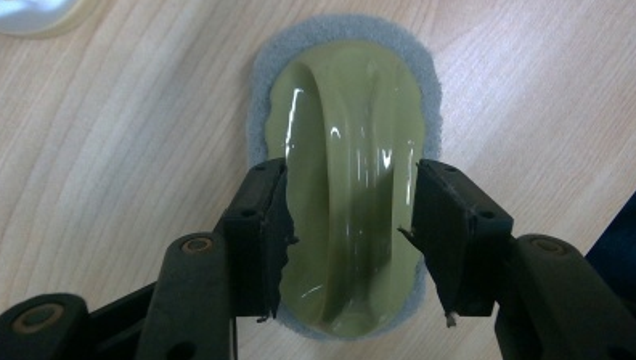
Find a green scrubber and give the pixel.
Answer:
(344,184)

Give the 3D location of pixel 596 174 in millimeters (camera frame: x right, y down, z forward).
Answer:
(137, -3, 169)

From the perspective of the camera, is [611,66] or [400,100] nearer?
[400,100]

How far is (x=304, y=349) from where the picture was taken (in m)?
0.175

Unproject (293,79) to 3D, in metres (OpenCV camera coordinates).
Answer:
(-0.008, -0.032, 0.112)

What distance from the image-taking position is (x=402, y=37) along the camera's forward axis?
0.153m

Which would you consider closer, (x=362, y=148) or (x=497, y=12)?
(x=362, y=148)

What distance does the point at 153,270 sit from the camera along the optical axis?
16.7cm

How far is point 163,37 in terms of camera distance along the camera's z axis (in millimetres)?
151

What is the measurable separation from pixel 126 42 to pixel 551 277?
17.2cm

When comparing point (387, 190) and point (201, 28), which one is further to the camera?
point (201, 28)

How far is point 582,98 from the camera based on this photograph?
0.163 metres

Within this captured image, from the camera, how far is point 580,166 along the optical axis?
16.8 cm

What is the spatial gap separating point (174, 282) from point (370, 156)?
0.197 ft

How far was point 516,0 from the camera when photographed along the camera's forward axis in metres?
0.155

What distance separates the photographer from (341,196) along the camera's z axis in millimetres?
99

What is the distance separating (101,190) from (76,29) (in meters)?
0.070

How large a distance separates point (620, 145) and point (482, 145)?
0.069 m
